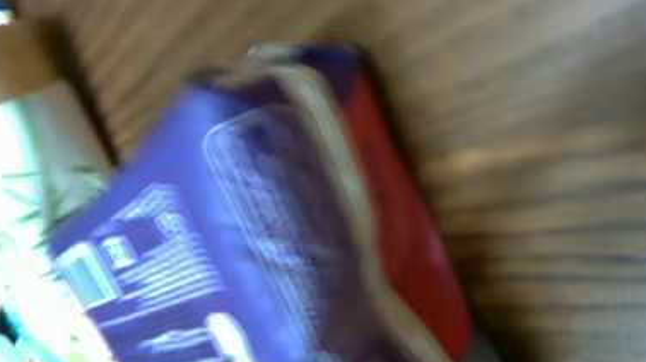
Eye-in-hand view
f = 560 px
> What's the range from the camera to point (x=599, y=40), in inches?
Roughly 4.2 in.
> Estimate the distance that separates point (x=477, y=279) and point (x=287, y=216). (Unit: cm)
Best guess: 6.7 cm.
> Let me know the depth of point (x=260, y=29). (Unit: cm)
Its depth is about 16.4 cm.
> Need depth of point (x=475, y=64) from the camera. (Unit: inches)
Approximately 4.9 in.
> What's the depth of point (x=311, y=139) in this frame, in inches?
The depth is 4.4 in.
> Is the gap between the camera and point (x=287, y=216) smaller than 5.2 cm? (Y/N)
N.
